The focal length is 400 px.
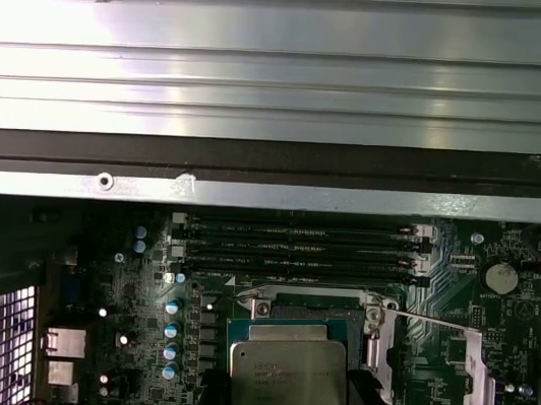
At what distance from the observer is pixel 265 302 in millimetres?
253

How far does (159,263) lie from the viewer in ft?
0.848

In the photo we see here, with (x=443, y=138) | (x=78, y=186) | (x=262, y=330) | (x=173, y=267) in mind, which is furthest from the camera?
(x=443, y=138)

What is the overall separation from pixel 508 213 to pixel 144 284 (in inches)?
8.41

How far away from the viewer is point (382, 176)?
111mm

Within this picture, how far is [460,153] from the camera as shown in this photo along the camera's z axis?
0.362 ft

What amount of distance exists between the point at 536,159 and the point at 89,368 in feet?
0.860

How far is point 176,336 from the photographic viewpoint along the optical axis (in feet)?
0.842

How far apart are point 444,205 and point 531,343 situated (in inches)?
8.23

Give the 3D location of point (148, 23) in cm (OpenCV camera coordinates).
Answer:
(-8.8, -12.9, 29.0)

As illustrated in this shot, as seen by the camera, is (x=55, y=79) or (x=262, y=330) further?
(x=55, y=79)

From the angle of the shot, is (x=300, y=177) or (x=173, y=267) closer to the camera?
(x=300, y=177)

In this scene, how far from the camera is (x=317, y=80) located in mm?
290

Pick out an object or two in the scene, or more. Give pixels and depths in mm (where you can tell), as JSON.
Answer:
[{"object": "thin wire locking lever", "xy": [430, 321]}, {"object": "cpu", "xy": [288, 385], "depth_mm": 147}]

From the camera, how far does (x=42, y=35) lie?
0.290 m

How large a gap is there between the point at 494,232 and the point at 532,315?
0.058 meters

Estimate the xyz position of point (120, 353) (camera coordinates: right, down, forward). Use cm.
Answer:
(-9.8, 9.9, 25.6)

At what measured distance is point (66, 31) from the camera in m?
0.290
